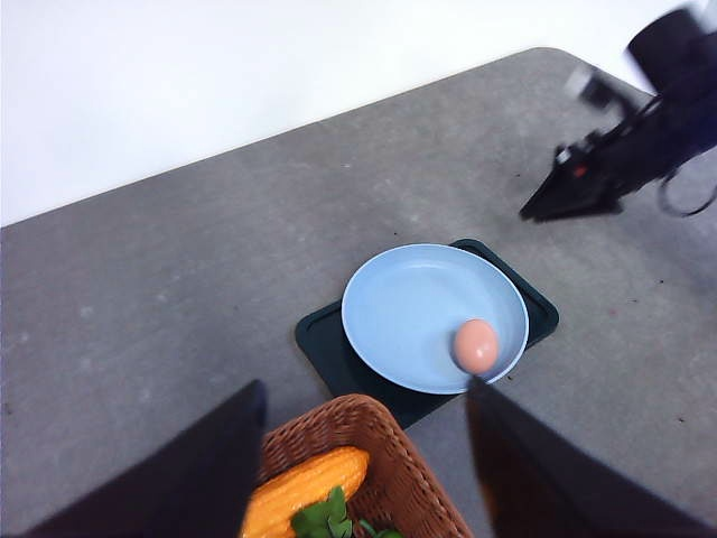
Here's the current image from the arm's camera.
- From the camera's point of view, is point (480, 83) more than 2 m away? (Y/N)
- N.
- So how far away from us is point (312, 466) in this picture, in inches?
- 16 in.
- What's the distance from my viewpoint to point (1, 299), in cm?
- 60 cm.
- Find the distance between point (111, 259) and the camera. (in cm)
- 65 cm.
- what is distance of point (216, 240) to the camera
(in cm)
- 67 cm.
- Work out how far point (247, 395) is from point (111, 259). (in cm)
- 61 cm.
